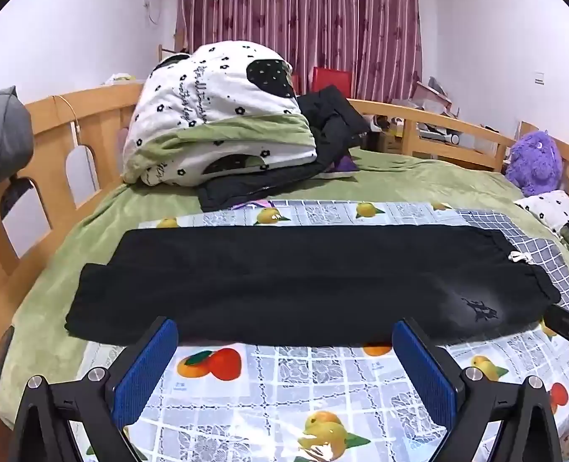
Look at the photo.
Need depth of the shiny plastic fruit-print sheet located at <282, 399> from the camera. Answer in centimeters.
24.8 cm
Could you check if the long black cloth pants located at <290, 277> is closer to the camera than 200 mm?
no
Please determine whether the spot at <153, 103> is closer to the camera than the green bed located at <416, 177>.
yes
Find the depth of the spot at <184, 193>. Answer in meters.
0.746 m
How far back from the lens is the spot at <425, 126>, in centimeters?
185.6 cm
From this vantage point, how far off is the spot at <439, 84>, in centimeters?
173.0 cm
